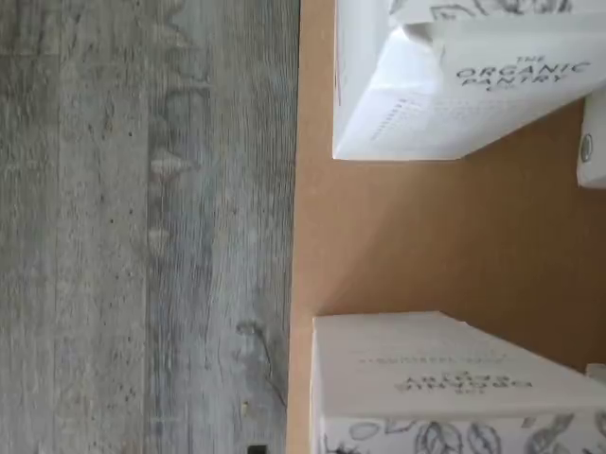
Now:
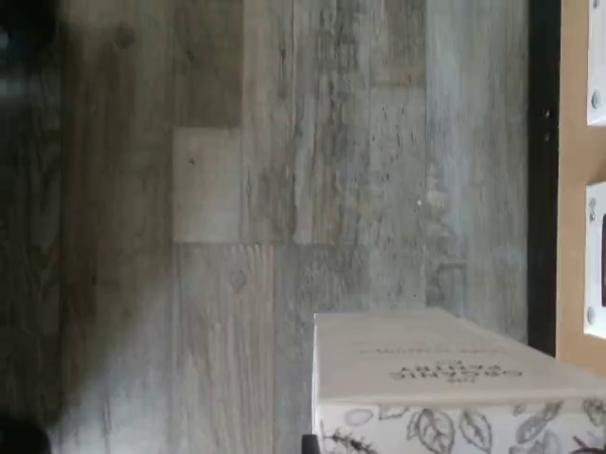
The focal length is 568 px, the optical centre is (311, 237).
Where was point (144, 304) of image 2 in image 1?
out of view
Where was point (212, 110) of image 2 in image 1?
out of view
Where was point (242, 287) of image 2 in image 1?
out of view
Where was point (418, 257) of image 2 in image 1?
[137, 76]
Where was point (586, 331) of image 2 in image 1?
[335, 154]
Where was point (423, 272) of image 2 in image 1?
[144, 99]
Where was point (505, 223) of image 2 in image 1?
[267, 28]
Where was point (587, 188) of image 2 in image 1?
out of view
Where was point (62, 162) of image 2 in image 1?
out of view
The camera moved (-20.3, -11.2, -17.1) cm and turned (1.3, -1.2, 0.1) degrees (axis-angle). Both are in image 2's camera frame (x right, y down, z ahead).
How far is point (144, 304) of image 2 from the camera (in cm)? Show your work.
In image 1: out of view, so can't triangulate
Depth ~ 53.0 cm
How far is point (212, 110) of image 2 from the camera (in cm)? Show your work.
In image 1: out of view, so can't triangulate
Depth ~ 53.6 cm
